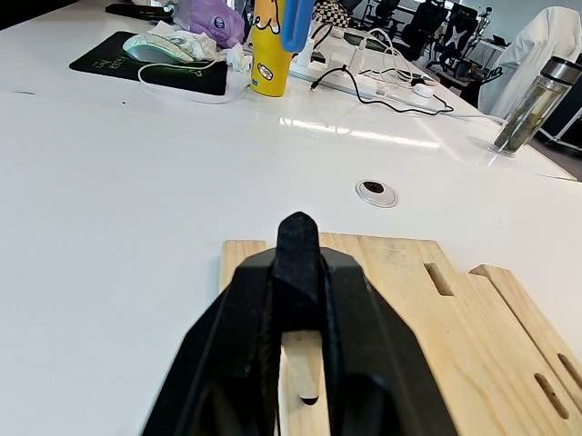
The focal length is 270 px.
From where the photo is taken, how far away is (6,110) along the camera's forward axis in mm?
276

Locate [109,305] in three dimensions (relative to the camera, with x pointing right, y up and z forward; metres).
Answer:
(-0.118, -0.043, 0.174)

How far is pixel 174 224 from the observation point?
230 mm

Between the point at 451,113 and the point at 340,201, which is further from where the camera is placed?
the point at 451,113

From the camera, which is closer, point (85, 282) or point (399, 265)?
point (85, 282)

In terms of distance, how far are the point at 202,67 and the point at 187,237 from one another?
409 mm

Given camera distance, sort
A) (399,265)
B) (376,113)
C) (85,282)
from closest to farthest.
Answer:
1. (85,282)
2. (399,265)
3. (376,113)

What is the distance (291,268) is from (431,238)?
27.8cm

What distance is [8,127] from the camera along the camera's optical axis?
259 mm

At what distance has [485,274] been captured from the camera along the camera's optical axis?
0.253 meters

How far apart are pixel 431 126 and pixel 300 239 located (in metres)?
0.621

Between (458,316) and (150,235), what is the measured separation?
0.245 metres

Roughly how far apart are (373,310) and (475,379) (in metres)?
0.165

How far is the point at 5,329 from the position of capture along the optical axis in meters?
0.150

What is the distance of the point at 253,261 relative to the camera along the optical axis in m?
0.084

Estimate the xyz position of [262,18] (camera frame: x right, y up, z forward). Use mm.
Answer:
(-55, 350, 439)

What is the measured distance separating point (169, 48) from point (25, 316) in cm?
48.3

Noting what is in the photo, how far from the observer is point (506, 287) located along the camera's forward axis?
0.807ft

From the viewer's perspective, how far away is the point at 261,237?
0.802ft

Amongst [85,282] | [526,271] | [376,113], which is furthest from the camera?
[376,113]

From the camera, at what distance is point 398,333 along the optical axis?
0.202ft

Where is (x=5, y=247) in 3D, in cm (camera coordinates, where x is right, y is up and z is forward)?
(-19.5, -0.6, 18.1)

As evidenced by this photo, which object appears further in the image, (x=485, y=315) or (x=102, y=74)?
(x=102, y=74)
